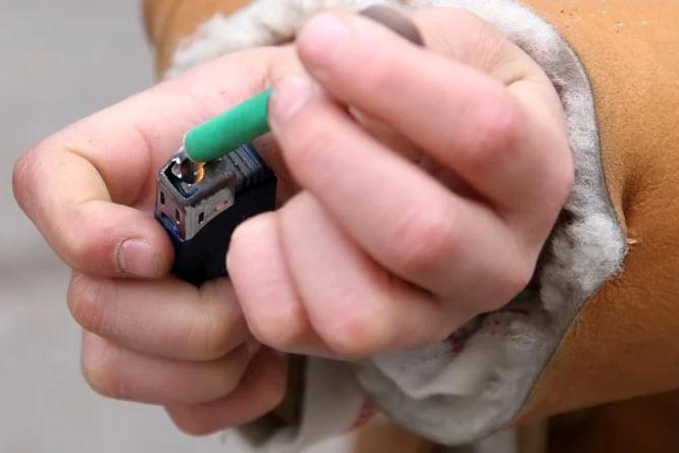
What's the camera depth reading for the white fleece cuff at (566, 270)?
The camera is 15.8 inches from the white fleece cuff at (566, 270).
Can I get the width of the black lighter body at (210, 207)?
My estimate is 0.9 inches.
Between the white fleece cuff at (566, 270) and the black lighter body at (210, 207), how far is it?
They're about 3.5 inches apart.
